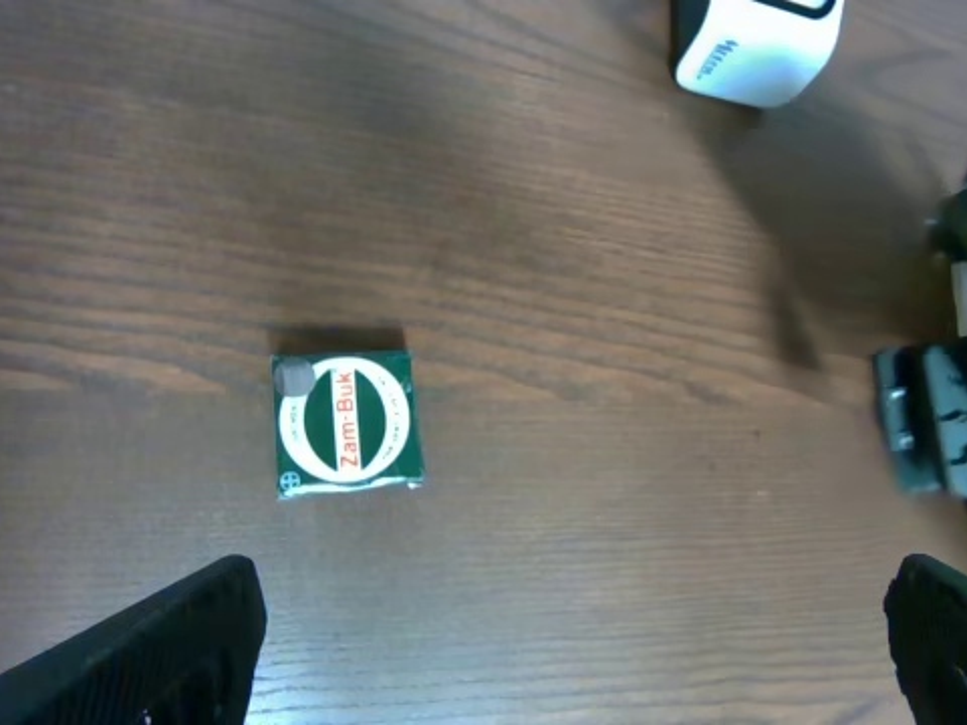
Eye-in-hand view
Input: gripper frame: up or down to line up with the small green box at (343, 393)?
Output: down
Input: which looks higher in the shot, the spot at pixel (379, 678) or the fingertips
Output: the fingertips
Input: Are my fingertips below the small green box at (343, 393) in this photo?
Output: yes
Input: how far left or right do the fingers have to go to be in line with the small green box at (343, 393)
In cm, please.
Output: left 10 centimeters
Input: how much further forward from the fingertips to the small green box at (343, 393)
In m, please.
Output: 0.19 meters
